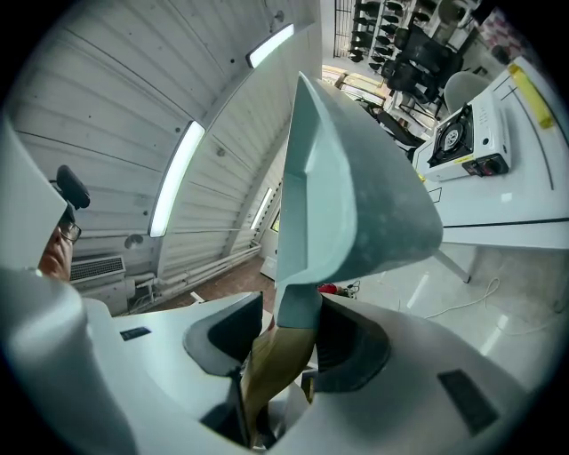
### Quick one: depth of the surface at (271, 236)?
14.5 feet.

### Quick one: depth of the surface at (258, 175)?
10.3 feet.

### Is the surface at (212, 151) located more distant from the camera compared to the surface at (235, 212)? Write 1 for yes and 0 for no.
0

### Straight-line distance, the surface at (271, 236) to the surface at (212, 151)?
10.4 feet.

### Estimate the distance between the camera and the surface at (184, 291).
6.0 feet.

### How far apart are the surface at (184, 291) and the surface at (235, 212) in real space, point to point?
6.5 feet.

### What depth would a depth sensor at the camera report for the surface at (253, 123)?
6.8 feet.

